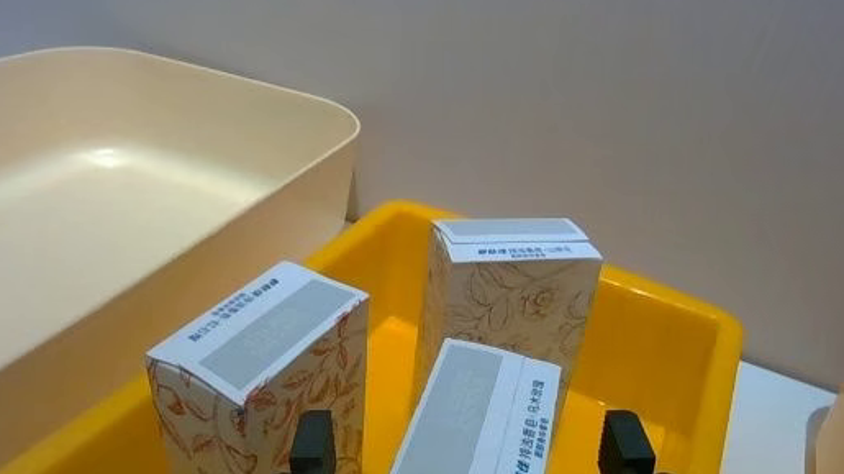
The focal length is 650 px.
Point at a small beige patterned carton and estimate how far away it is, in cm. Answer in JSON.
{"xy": [276, 353], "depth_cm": 17.7}
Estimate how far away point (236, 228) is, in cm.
28.8
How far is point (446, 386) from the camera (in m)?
0.17
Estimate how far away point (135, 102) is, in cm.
47.1
